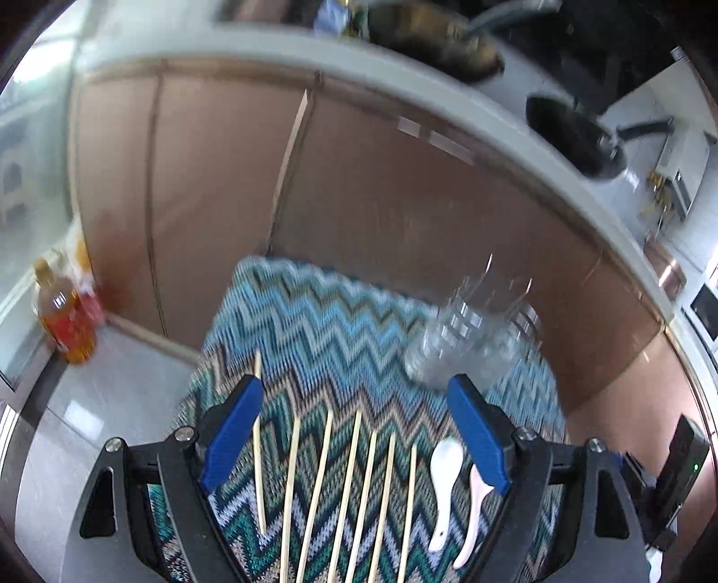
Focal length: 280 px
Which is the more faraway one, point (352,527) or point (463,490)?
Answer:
Point (463,490)
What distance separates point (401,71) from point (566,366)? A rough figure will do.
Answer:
76 centimetres
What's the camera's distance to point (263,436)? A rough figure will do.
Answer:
24 centimetres
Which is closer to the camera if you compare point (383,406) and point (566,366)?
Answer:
Point (383,406)
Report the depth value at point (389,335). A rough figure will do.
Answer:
40 centimetres
